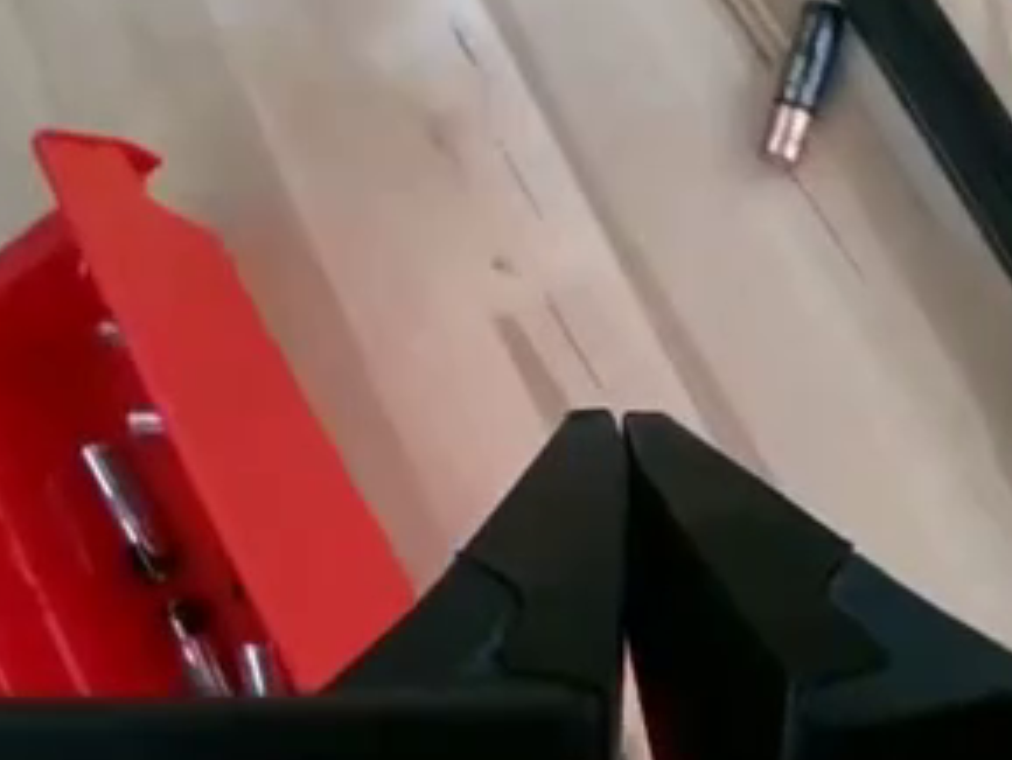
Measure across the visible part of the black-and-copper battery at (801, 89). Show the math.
Real size ≈ 4.9 cm
Edges: (774, 163), (833, 5)
Size in pixels = √((833 − 774)² + (163 − 5)²) = 169 px
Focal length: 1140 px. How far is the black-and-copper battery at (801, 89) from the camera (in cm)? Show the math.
Distance from the camera = focal length × real size / size in pixels = 1140 × 4.9 / 169 = 33.1 cm
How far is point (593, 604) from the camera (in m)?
0.068
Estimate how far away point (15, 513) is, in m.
0.341
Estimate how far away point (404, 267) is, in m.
0.369
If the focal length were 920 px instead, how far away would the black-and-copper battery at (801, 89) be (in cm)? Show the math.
Distance from the camera = focal length × real size / size in pixels = 920 × 4.9 / 169 = 26.7 cm
